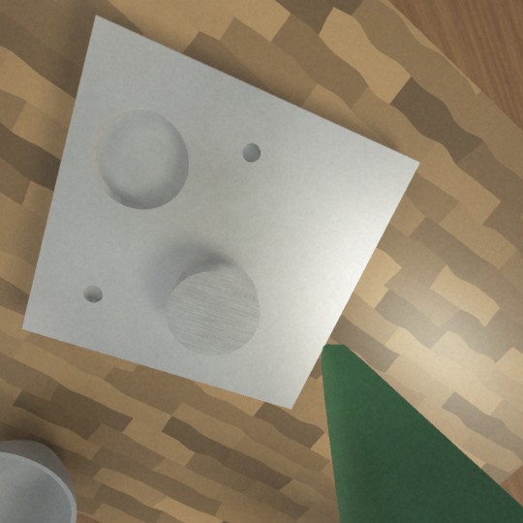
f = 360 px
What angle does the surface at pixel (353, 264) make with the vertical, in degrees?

approx. 90°

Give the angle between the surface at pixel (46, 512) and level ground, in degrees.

approx. 51°

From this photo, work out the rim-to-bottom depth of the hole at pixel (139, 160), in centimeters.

approx. 1 cm

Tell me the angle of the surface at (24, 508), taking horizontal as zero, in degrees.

approx. 49°

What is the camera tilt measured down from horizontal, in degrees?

approx. 71°

